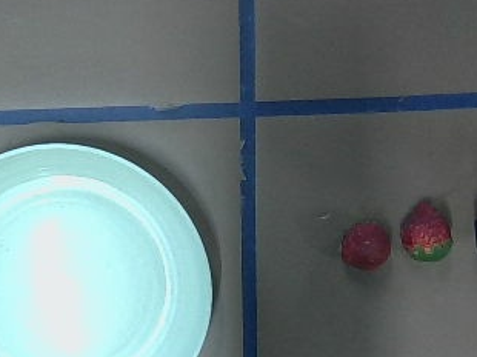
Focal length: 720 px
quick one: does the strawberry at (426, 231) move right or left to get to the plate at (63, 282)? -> Left
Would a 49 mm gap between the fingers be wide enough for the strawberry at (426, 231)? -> Yep
